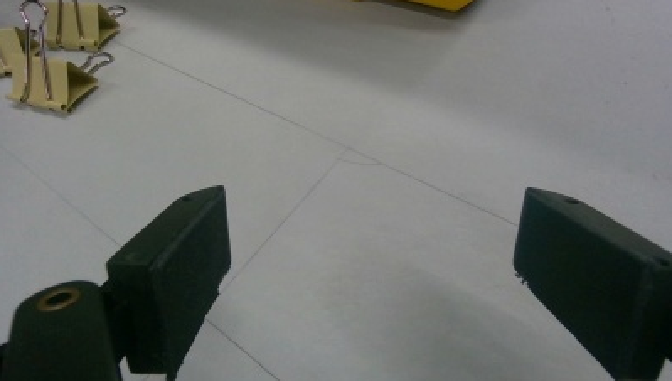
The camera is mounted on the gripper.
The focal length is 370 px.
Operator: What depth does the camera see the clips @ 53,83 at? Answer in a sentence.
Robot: The camera sees the clips @ 53,83 at a depth of 19.7 cm.
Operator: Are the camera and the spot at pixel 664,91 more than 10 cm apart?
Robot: Yes
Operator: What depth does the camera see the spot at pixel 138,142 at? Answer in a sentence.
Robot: The camera's distance to the spot at pixel 138,142 comes out to 18.2 cm.
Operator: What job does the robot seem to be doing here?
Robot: Possibly picking up binder clips
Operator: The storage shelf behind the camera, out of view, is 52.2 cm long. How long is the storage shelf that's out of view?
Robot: 52.2 cm
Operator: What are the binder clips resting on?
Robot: They are resting on a pale surface with thin lines drawn on it.
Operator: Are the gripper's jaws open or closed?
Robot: The jaws are open, with a wide gap between them.
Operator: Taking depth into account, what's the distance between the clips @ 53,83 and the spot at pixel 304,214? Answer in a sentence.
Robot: In the real scene, the clips @ 53,83 and the spot at pixel 304,214 are separated by 16.3 cm, point to point.
